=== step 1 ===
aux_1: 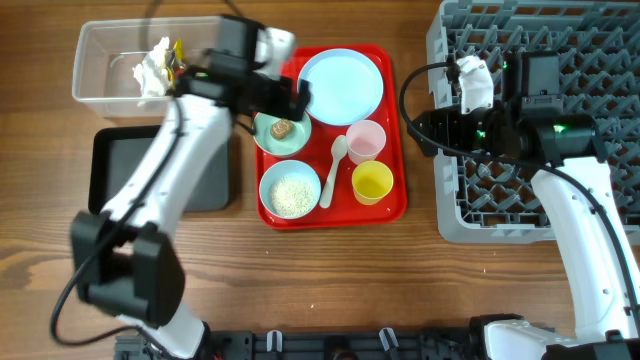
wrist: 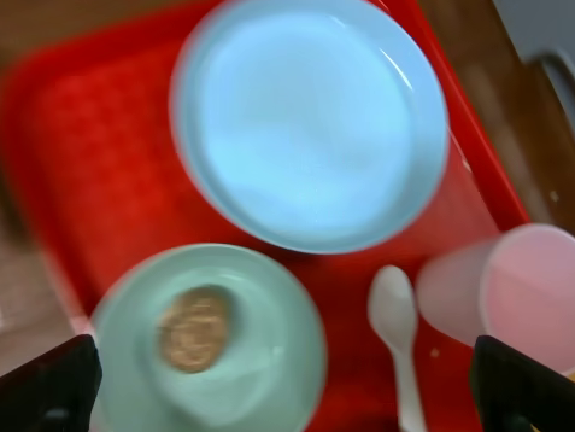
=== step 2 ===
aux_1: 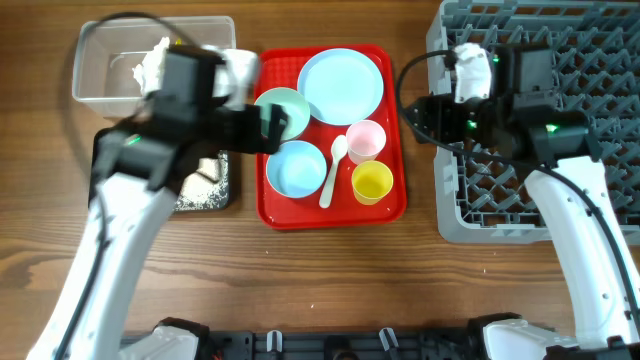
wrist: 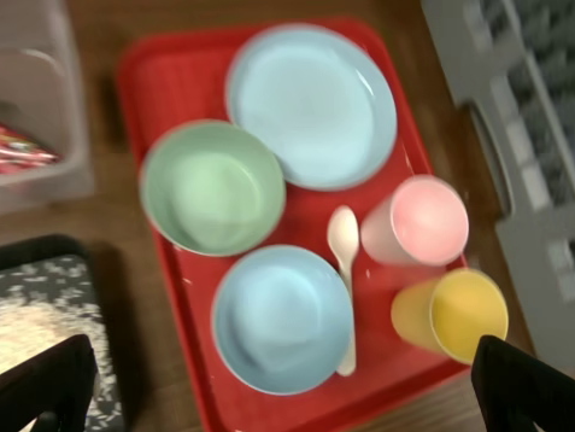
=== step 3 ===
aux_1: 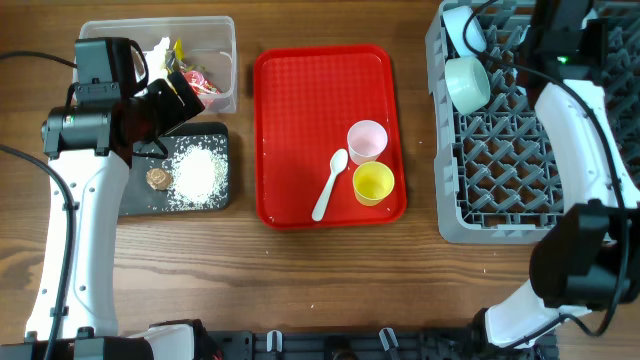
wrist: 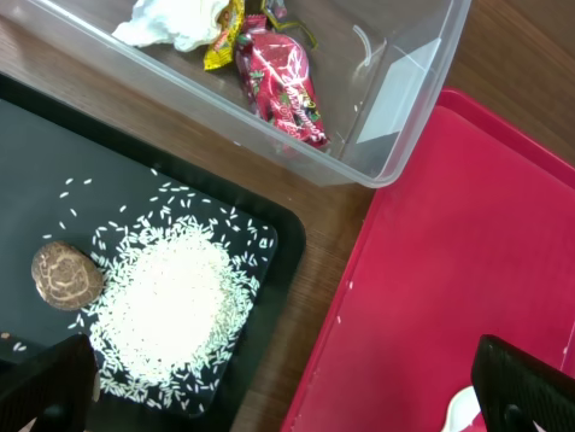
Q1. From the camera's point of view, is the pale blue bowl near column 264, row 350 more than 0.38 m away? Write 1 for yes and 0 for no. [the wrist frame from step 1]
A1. 0

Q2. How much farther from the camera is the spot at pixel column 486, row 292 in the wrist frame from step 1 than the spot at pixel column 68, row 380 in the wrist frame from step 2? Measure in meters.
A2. 0.109 m

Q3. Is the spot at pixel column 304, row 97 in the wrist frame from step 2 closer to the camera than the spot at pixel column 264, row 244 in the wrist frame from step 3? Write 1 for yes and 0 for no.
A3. 0

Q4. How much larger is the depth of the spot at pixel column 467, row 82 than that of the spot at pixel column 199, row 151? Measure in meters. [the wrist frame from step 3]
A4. 0.083 m

